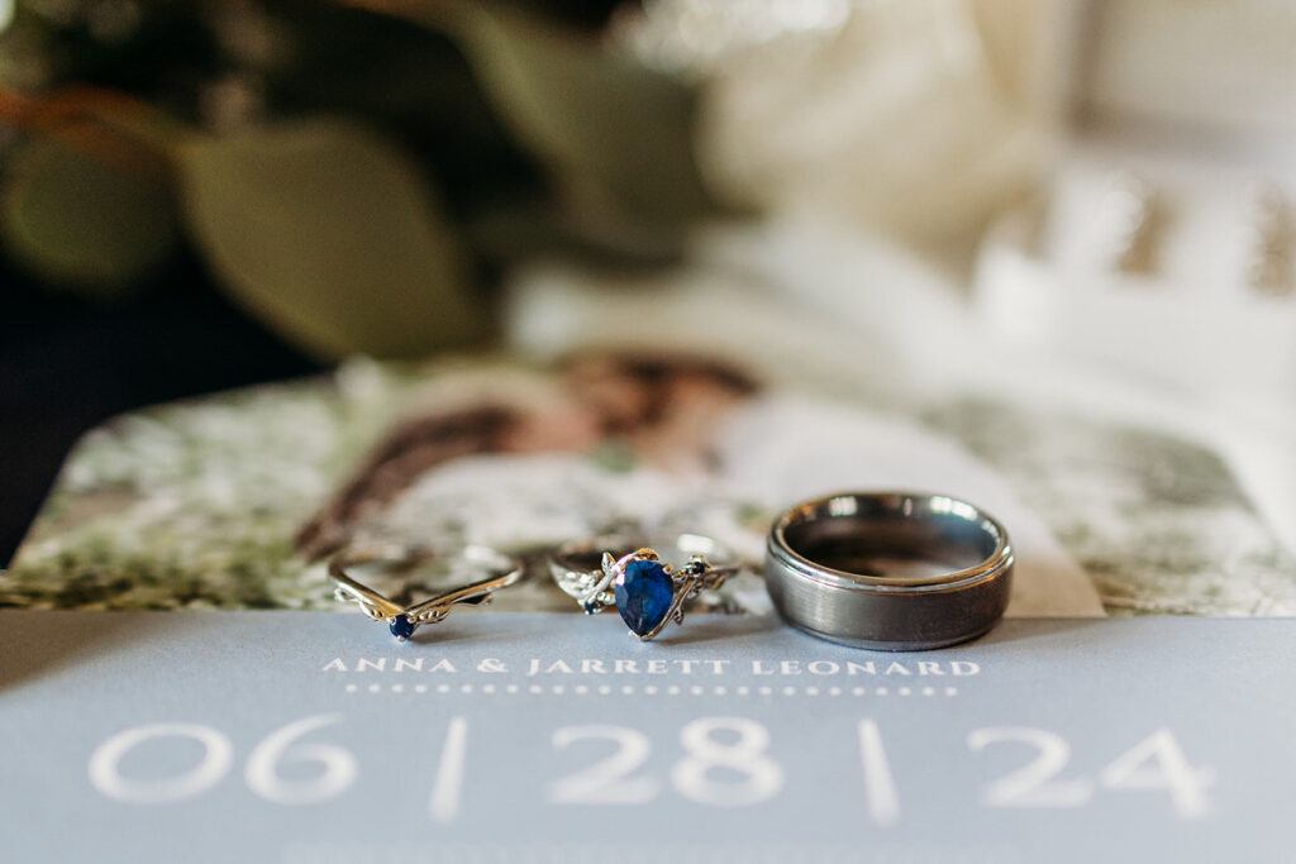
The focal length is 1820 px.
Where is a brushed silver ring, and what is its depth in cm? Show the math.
Location: (887, 571)
Edge pixels: (766, 564), (1010, 576)
Size in the image = sqrt((1010 - 766)^2 + (576 - 564)^2) = 244 px
Physical size ≈ 2.4 cm
Depth = focal length * physical size / size in the image = 1820 * 2.4 / 244 = 17.9 cm
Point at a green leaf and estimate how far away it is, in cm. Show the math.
Location: (329, 238)
Edge pixels: (181, 148), (480, 337)
Size in the image = sqrt((480 - 181)^2 + (337 - 148)^2) = 354 px
Physical size ≈ 5.0 cm
Depth = focal length * physical size / size in the image = 1820 * 5.0 / 354 = 25.7 cm
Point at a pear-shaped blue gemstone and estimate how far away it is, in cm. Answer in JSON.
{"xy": [644, 595], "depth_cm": 18.1}
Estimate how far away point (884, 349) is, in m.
0.265
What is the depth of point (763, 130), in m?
0.292
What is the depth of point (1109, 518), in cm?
21.0
